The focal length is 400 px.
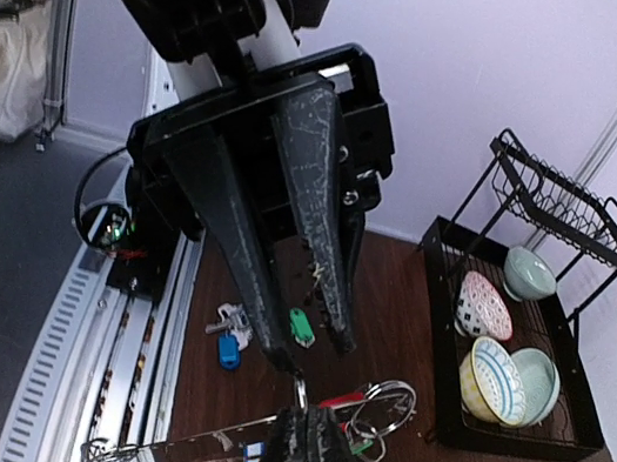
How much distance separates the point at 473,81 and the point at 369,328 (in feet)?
1.405

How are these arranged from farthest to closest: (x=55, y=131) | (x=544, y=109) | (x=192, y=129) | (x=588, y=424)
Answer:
1. (x=544, y=109)
2. (x=55, y=131)
3. (x=588, y=424)
4. (x=192, y=129)

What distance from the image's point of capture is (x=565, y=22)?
1.688ft

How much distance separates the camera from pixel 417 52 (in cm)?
56.1

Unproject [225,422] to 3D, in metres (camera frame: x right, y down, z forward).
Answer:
(-0.083, 0.194, 0.367)

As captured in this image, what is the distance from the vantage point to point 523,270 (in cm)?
64.0

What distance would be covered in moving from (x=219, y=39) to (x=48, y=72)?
23.61 inches

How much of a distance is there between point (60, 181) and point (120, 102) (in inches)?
6.79

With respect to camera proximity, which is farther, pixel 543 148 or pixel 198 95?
pixel 543 148

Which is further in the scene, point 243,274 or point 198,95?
point 198,95

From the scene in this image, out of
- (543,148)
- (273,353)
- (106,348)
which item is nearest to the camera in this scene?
(273,353)

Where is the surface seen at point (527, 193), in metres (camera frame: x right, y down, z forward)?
(0.267, -0.043, 0.436)

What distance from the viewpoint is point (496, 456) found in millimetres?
434

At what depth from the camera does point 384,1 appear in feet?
1.665

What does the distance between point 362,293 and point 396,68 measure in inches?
13.76

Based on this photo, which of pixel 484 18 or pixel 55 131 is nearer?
pixel 484 18

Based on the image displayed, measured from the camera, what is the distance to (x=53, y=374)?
1.057 ft

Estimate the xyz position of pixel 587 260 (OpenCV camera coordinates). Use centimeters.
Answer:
(54.8, 6.5, 65.4)

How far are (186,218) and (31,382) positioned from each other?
0.302 meters

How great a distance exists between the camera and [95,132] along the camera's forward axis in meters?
0.601

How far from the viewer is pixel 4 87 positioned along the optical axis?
44.8cm

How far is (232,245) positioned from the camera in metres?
0.108

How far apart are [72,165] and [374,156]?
546 mm
